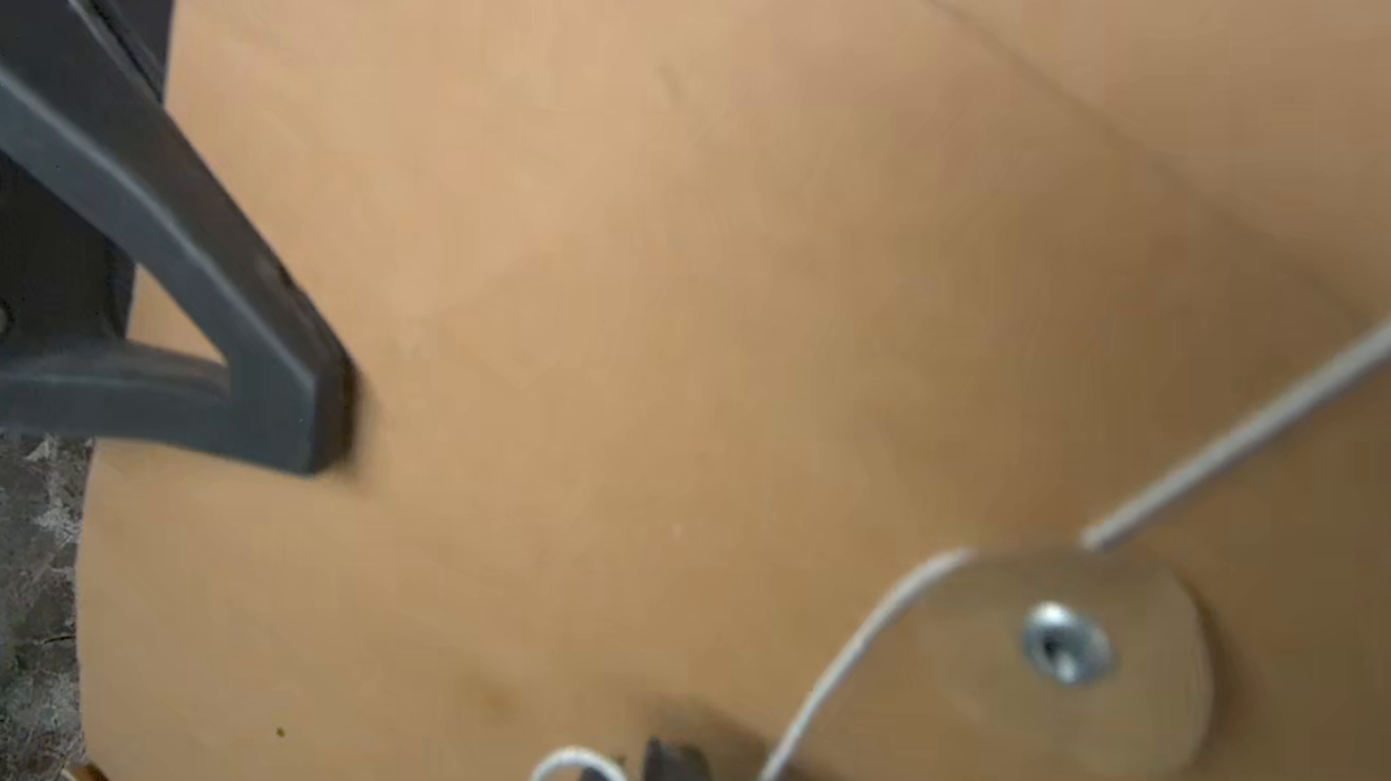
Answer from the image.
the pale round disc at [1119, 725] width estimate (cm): 2.1
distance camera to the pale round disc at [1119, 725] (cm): 6.9
